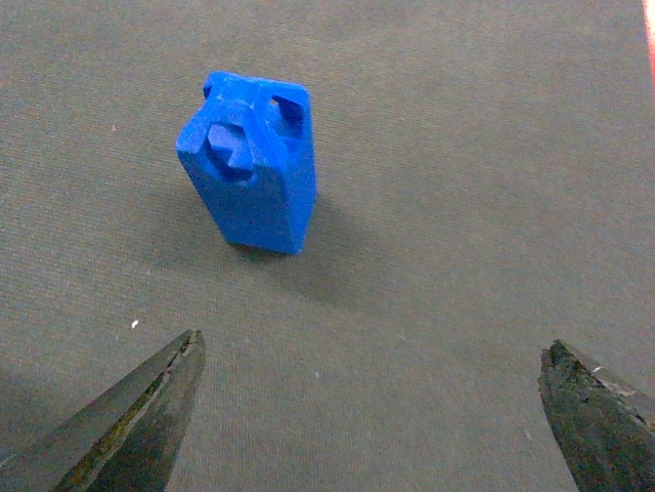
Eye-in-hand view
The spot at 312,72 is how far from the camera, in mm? 294 millimeters.
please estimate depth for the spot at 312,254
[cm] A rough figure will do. 23 centimeters.
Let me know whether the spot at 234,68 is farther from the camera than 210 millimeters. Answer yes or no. Yes.
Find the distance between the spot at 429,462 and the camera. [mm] 190 millimeters.
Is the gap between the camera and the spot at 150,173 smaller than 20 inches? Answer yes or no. Yes.
